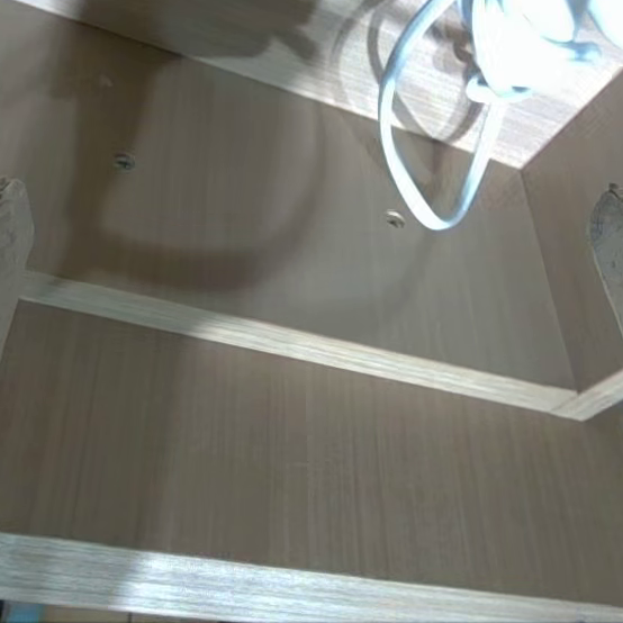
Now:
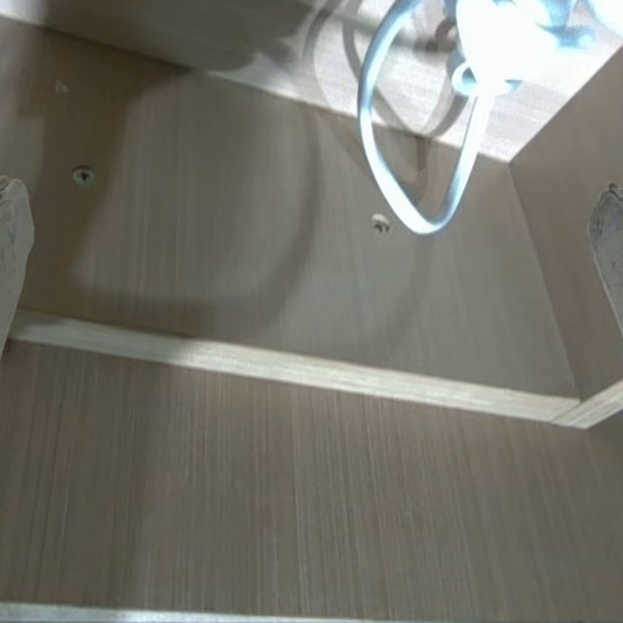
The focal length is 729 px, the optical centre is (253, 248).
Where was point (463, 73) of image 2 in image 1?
[478, 82]
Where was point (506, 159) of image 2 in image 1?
[518, 166]
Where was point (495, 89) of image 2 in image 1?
[506, 96]
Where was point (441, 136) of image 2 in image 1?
[456, 141]
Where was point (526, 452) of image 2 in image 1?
[524, 438]
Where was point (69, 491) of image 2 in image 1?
[101, 445]
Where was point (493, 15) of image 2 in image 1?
[505, 28]
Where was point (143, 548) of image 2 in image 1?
[166, 499]
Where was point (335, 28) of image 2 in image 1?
[359, 36]
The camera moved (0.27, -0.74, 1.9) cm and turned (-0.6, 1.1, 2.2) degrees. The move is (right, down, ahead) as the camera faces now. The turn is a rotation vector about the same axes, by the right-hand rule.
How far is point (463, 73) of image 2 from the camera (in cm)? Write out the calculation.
Same point in image 1: (478, 82)
Lens distortion: small
Without the rotation = (478, 82) rotated by (0.6, -1.1, -2.2) degrees = (457, 67)
Disparity in x = 457 - 463 = -6 px, too small to triangulate
Estimated depth ≈ 25.3 cm
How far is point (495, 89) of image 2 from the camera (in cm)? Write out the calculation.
Same point in image 1: (506, 96)
Lens distortion: small
Without the rotation = (506, 96) rotated by (0.6, -1.1, -2.2) degrees = (485, 80)
Disparity in x = 485 - 495 = -10 px
Pixels from centre = 485 - 253 = 232 px
Depth = (focal length * move right - pixels from centre * move ahead) / disparity = (729 * 0.27 - 232 * 1.9) / (-10) = (196.83 - 440.8) / (-10) = -243.97 / (-10) = 24.4 cm
